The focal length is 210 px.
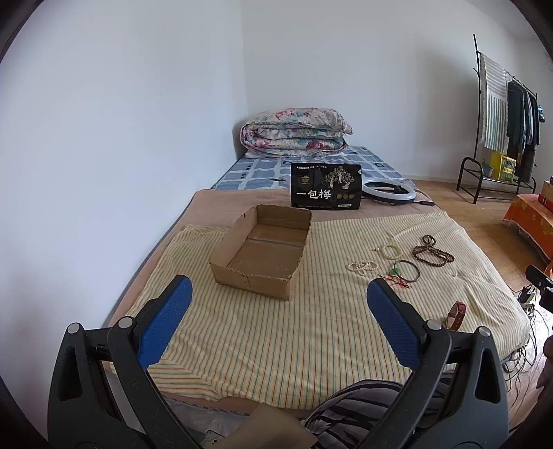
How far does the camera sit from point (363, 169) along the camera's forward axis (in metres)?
1.129

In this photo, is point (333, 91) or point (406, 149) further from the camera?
point (406, 149)

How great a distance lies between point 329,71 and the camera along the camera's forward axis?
1.457 metres

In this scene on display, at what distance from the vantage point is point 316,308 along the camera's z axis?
36.2 cm

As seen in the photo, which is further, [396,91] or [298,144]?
[396,91]

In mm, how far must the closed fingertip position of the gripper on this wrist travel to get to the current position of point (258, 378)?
237

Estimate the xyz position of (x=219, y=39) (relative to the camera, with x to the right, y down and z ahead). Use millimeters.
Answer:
(-332, -1035, 882)

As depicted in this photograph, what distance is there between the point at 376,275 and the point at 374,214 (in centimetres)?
29.1

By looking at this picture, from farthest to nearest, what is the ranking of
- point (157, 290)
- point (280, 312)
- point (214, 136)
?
1. point (214, 136)
2. point (157, 290)
3. point (280, 312)

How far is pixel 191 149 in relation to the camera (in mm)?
778

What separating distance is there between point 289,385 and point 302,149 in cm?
133.6

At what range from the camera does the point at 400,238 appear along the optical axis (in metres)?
0.521

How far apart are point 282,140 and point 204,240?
1001 millimetres

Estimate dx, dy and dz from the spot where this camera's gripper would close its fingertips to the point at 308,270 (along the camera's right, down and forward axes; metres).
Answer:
(0.069, 0.080, 0.318)

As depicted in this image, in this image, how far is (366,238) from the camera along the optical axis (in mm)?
535

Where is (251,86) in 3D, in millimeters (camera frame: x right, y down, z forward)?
(-223, -1132, 1574)

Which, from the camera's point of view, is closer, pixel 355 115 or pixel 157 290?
pixel 157 290

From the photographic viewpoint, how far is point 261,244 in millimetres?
534

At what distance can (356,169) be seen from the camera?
650 mm

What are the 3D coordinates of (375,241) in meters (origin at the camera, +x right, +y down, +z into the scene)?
(0.260, 0.064, 0.520)

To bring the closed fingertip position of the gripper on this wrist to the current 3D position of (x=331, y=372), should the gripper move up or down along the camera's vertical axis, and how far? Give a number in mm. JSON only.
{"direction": "down", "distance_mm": 197}

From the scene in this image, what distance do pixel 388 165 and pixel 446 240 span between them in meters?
0.846

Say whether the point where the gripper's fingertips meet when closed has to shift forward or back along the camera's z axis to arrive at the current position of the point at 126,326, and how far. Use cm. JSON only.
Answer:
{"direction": "back", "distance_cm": 6.8}

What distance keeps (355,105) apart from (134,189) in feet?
5.855

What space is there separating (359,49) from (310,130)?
1.018m

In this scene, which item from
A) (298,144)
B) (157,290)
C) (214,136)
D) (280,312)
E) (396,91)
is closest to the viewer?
(280,312)

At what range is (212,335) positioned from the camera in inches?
12.50
